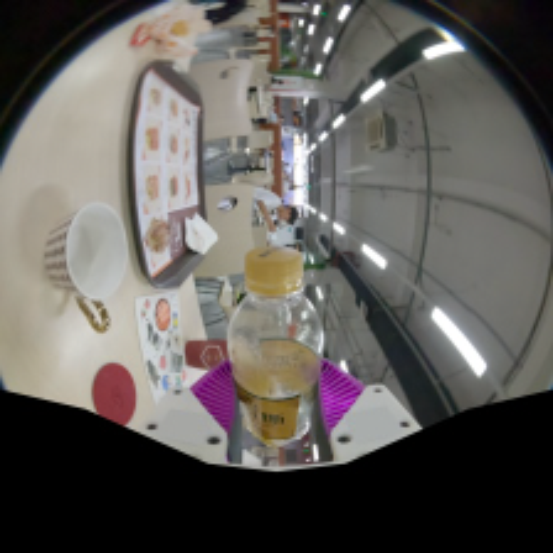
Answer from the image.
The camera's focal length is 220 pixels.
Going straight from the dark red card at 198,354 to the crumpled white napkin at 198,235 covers 25.6 centimeters.
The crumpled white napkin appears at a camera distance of 45.1 centimeters.
